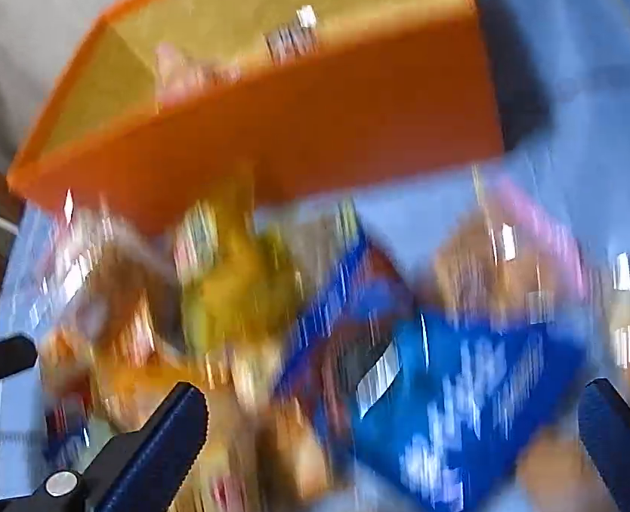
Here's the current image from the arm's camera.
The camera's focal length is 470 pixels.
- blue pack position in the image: [468, 405]
